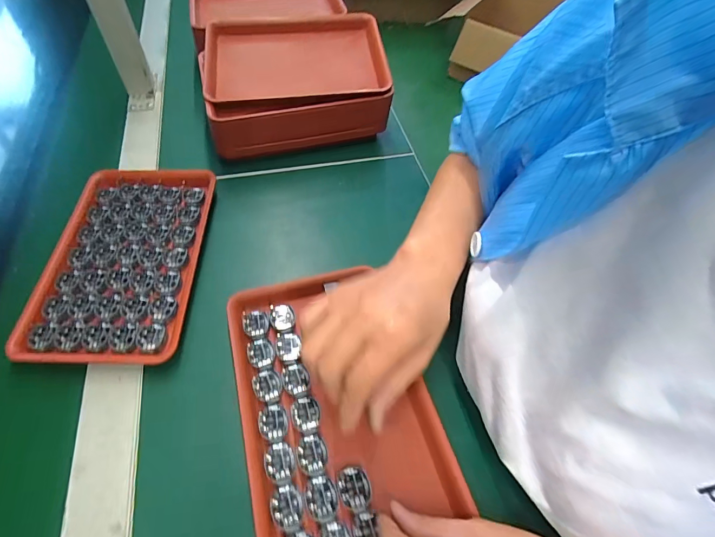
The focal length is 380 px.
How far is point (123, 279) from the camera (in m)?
0.401
